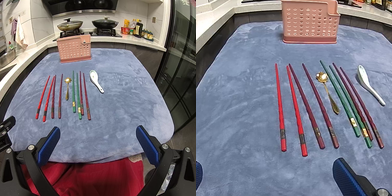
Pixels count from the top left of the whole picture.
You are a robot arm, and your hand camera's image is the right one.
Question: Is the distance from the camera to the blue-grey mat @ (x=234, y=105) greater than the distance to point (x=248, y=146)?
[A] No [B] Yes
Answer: B

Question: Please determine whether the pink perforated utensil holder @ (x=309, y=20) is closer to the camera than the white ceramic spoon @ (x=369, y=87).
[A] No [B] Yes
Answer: A

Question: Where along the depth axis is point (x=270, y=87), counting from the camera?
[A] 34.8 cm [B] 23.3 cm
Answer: A

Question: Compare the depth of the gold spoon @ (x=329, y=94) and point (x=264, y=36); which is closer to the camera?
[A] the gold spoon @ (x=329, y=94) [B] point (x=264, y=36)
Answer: A

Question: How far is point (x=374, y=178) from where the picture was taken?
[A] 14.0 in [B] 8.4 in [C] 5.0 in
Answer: B

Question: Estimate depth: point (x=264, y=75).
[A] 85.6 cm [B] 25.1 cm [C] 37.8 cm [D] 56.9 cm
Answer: C

